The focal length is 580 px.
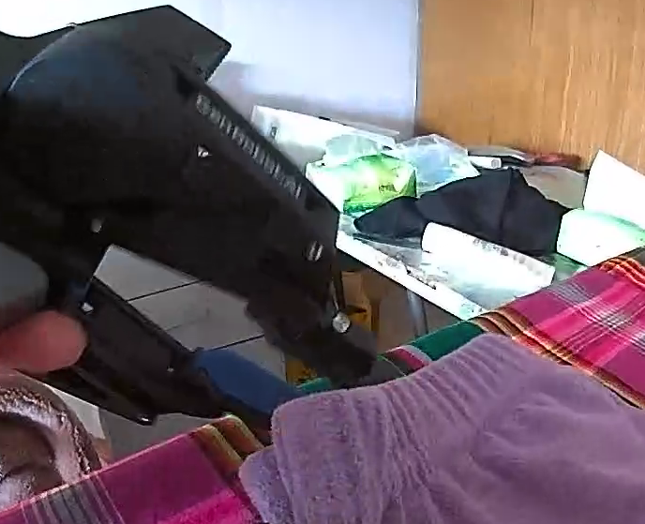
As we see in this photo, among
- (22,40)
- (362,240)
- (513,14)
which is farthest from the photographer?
(513,14)

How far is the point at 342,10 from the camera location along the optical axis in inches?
54.74

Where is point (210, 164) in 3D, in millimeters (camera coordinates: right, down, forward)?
(-23, -21, 118)

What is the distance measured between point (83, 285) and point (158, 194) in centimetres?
3.0

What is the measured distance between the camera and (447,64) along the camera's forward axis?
1443 millimetres

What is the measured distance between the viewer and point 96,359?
18.2 cm

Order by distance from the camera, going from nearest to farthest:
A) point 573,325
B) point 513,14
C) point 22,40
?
point 22,40, point 573,325, point 513,14

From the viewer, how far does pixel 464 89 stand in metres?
1.411

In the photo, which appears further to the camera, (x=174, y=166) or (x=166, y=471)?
(x=166, y=471)

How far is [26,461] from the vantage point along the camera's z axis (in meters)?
0.415

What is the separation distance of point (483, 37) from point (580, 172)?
47.1 centimetres

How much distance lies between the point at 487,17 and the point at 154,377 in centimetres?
133.3

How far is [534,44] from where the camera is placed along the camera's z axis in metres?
1.166

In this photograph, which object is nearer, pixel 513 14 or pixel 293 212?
pixel 293 212

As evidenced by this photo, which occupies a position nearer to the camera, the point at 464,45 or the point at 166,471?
the point at 166,471

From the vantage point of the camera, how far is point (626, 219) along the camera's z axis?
619mm

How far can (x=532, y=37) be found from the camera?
3.813 feet

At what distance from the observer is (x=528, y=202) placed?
0.754 metres

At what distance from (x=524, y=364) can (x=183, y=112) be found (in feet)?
0.446

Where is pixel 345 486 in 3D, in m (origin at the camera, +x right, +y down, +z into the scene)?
(0.005, 0.049, 0.120)

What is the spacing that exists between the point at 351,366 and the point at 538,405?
2.44 inches

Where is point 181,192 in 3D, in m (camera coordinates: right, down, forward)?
(-0.030, -0.016, 0.120)

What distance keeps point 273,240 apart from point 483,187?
70.2 centimetres
